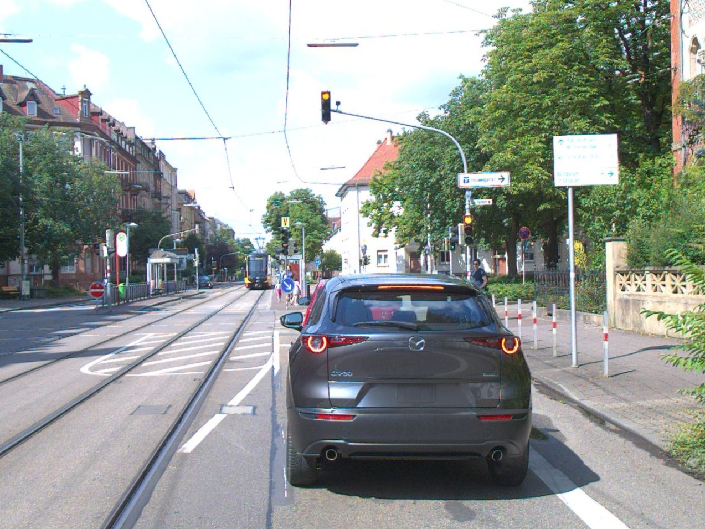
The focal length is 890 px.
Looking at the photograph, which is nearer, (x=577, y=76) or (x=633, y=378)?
(x=633, y=378)

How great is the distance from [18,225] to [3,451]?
52.2m

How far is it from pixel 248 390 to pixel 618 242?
1190 cm

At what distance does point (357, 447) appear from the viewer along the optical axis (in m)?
5.95

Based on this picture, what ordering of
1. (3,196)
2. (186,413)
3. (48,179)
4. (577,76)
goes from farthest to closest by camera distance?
(48,179) > (3,196) > (577,76) > (186,413)

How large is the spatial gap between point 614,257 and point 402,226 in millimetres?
54192

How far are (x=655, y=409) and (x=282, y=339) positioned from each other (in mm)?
11841

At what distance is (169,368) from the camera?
577 inches

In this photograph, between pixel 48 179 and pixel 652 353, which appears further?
pixel 48 179

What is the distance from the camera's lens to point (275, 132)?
96.0ft

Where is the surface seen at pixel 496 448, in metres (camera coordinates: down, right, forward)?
(1.18, 0.97, 5.99)

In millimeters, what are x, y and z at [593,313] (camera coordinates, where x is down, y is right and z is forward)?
(1172, 6059, 22370)

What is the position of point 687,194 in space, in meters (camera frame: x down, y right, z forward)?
(-1.61, 8.14, 21.65)

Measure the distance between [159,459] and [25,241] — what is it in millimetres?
55628

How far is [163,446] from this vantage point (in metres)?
8.00

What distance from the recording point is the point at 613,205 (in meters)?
21.3

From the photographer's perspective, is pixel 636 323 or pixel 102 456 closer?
pixel 102 456

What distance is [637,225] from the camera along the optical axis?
63.5 ft

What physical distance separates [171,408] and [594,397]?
5.36 m

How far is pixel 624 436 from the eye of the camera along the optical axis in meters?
8.99

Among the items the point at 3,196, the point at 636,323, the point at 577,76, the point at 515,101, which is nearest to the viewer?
the point at 636,323

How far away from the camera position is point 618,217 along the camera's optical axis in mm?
21737

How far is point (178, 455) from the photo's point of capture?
24.6 feet
